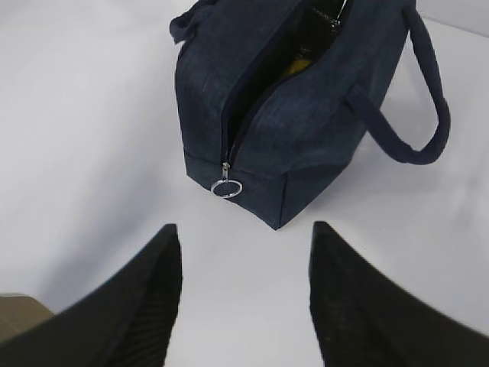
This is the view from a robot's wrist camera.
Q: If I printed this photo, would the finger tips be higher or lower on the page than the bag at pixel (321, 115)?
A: lower
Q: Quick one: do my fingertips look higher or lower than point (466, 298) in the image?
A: higher
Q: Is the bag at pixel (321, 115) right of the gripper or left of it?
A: right
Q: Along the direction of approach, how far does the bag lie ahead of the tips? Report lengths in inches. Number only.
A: 6
